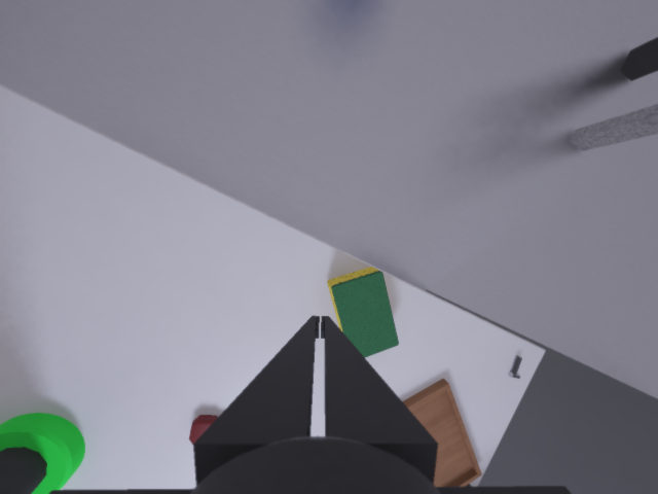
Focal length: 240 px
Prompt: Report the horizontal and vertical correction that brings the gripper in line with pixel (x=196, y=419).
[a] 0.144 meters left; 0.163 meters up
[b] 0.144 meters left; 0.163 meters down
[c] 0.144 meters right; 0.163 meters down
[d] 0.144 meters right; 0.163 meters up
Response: [b]

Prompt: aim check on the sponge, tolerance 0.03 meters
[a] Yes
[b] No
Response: [b]

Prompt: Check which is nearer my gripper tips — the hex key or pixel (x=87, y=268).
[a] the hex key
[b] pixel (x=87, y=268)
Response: [b]

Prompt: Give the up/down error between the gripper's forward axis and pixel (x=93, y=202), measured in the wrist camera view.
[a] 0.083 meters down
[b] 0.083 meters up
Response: [b]

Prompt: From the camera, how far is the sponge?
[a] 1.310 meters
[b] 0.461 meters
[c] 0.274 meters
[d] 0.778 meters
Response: [c]

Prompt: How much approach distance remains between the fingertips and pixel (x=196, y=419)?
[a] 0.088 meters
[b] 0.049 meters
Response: [a]

